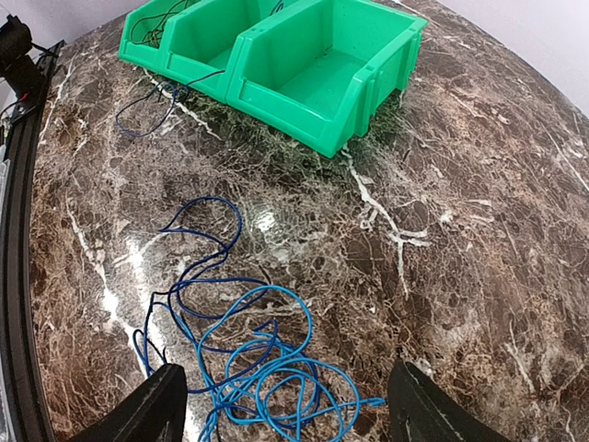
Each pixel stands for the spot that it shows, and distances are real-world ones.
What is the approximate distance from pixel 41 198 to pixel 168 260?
0.677 feet

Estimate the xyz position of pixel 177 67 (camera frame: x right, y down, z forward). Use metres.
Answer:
(-0.121, -0.171, 0.308)

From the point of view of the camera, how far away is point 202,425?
0.588 feet

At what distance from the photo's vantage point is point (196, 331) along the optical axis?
0.696 ft

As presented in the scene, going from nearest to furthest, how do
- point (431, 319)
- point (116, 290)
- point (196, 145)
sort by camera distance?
point (431, 319), point (116, 290), point (196, 145)

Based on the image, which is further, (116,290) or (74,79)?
(74,79)

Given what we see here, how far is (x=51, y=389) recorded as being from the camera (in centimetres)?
19.1

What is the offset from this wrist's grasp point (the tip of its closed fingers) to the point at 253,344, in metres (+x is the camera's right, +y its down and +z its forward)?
(-0.023, 0.032, 0.111)

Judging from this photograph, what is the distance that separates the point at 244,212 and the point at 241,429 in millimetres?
165

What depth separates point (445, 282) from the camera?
211mm

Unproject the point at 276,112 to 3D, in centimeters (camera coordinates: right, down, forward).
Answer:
(-0.8, -9.2, 25.7)

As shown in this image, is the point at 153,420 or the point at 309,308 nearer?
the point at 153,420

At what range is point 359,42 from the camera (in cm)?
32.1

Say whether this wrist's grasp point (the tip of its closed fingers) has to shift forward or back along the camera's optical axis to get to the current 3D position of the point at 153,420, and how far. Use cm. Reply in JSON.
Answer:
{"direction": "back", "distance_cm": 2.5}

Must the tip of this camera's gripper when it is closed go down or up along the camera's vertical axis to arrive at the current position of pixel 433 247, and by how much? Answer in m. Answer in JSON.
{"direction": "up", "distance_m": 0.032}

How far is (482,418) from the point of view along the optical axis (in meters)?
0.16

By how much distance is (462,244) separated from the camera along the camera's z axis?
0.734 feet

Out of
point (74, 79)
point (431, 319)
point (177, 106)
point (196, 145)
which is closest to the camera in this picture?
point (431, 319)

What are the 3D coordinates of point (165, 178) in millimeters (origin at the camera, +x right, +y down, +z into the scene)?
(-114, -41, 282)

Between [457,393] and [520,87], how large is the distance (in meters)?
0.38

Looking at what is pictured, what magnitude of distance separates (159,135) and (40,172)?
17.8 centimetres

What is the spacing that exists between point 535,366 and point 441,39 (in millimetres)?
422

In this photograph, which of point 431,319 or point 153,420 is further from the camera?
point 431,319

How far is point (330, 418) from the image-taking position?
17.6cm

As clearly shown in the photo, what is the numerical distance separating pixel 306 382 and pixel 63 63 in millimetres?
679

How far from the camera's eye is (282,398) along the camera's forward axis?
0.19 metres

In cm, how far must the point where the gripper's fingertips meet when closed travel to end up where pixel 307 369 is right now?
11.2
